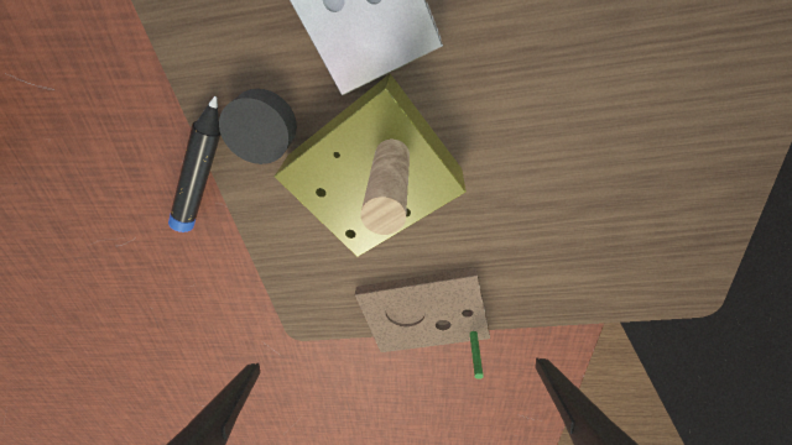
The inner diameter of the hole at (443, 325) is 1.3 cm.
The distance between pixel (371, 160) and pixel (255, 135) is 7.3 cm.
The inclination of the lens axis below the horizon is 55 deg.
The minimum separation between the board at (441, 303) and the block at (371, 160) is 5.3 cm.
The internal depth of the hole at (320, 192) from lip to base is 0.8 cm.
